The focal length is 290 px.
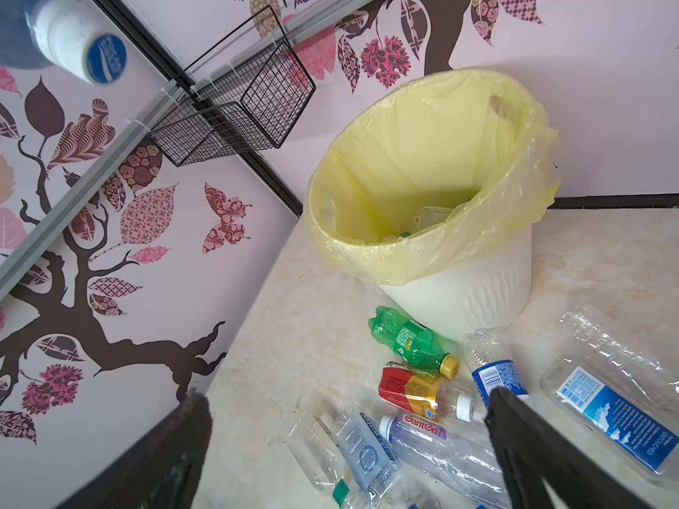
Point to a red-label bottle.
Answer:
[415, 390]

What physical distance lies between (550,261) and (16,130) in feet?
3.07

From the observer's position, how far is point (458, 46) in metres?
0.41

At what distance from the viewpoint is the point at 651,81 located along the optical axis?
0.35 metres

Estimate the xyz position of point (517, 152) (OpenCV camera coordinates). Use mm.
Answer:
(146, -78, 226)

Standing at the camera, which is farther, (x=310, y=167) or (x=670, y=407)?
(x=310, y=167)

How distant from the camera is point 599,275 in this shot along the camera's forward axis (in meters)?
0.41

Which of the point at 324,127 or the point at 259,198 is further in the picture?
the point at 259,198

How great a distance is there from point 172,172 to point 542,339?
0.81 m

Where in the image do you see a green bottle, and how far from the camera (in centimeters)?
[411, 342], 45.4 centimeters

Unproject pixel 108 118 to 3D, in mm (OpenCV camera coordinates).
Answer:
(-478, -264, 596)

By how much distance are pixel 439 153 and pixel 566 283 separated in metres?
0.27

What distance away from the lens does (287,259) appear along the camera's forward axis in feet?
2.77

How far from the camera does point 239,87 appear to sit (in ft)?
1.99

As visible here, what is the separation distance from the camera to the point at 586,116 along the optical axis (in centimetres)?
40.8

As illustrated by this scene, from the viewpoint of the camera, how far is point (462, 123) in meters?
0.39

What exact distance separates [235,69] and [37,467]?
0.81m

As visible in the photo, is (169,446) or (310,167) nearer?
(169,446)

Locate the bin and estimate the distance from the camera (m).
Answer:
(473, 290), 0.332 m

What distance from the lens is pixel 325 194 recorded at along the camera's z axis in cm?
40.5
